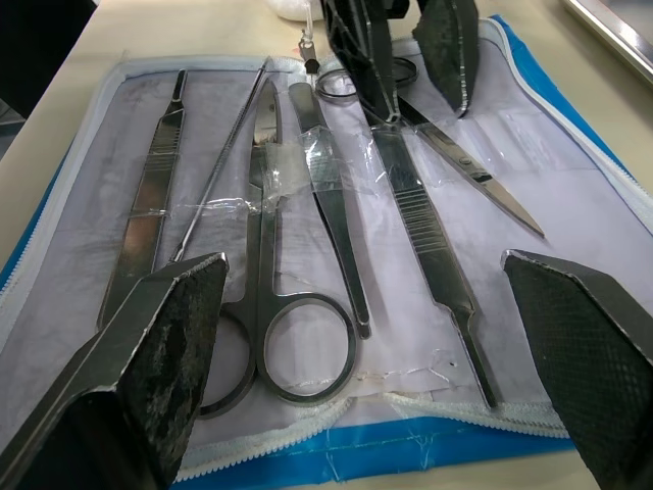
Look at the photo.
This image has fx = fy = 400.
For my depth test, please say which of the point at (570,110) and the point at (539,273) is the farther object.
The point at (570,110).
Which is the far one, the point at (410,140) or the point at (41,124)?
The point at (41,124).
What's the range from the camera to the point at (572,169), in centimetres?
Roughly 11.8 cm.
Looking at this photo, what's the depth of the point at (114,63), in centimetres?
Roughly 18.2 cm.
